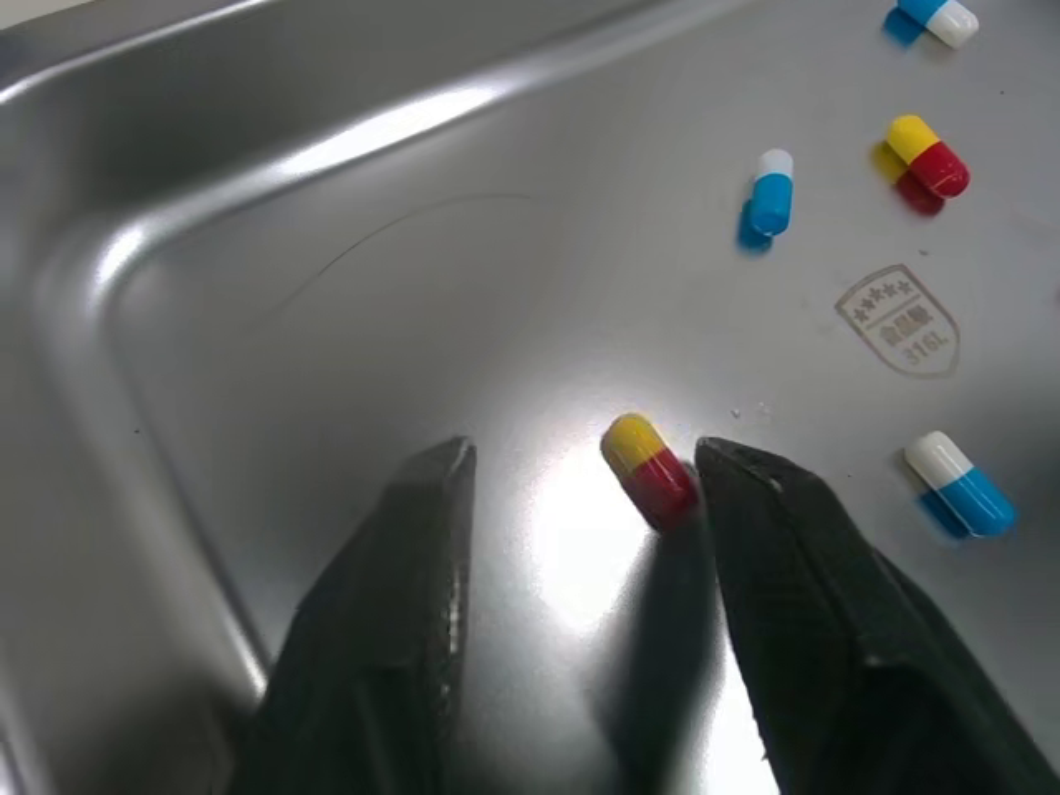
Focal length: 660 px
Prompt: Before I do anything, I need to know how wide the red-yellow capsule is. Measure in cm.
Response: 1 cm

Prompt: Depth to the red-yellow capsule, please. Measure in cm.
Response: 10 cm

